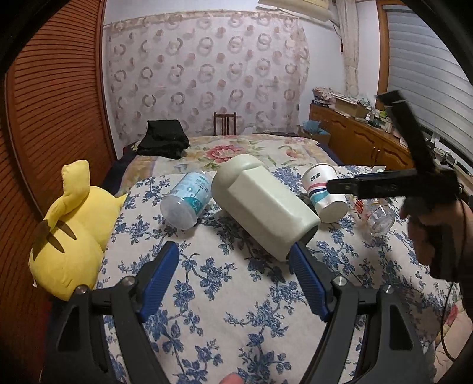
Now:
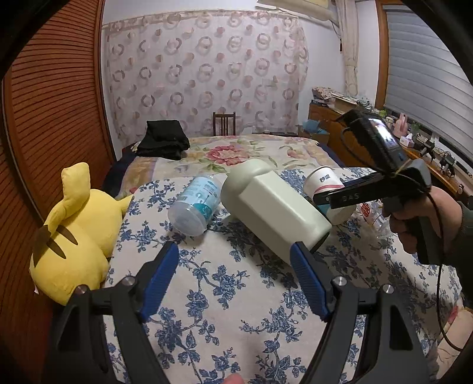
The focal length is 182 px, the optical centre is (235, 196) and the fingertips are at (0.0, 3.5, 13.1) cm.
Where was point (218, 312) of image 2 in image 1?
[204, 304]
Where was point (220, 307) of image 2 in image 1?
[206, 298]
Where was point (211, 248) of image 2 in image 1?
[201, 241]
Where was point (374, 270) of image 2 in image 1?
[367, 267]
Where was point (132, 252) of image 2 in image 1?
[126, 244]
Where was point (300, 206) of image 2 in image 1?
[288, 201]
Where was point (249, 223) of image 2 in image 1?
[238, 217]
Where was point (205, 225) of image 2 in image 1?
[195, 218]
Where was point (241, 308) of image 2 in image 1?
[227, 300]
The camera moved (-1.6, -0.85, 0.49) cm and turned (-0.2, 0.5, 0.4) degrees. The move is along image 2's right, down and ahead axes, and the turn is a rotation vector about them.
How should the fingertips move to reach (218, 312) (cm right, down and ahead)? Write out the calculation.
Same point in image 1: (204, 304)
Lens distortion: too large to triangulate
Depth by eye ≈ 16.1 cm
Right of the camera ≈ -1.7 cm
Down from the camera ≈ 12.2 cm
From the fingertips = (right, down, depth) - fingertips = (-1.7, 12.2, 16.1) - (0.0, 3.5, 13.1) = (-1.7, 8.7, 3.0) cm
Between the fingers? no
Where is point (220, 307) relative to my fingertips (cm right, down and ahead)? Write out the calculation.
Same point in image 1: (206, 298)
Lens distortion: too large to triangulate
Depth by eye ≈ 16.7 cm
Right of the camera ≈ -1.5 cm
Down from the camera ≈ 11.8 cm
From the fingertips = (right, down, depth) - fingertips = (-1.5, 11.8, 16.7) - (0.0, 3.5, 13.1) = (-1.5, 8.3, 3.6) cm
Between the fingers? no
